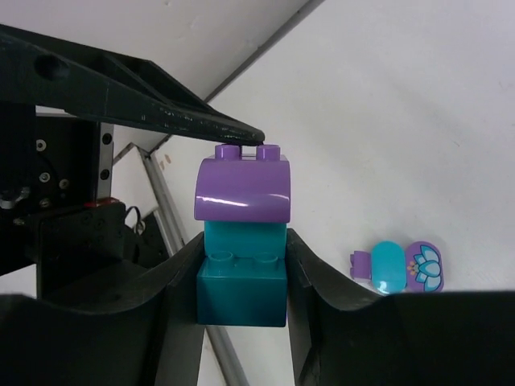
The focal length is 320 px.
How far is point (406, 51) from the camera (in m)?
0.498
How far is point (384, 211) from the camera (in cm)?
43.3
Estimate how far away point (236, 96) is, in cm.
64.7
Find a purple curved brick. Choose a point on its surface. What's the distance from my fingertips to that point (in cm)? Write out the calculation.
Where the fingertips would meet: at (247, 236), depth ≈ 14.9 cm
Purple curved brick: at (240, 188), depth ≈ 10.8 cm
Ahead = object depth − fingertip depth = 10.8 − 14.9 = -4.1 cm
Right of the fingertips ≈ -0.1 cm
Down from the fingertips ≈ -2.2 cm
Total distance = √(ahead² + right² + down²) = √((-4.1)² + (-0.1)² + (-2.2)²) = 4.7 cm
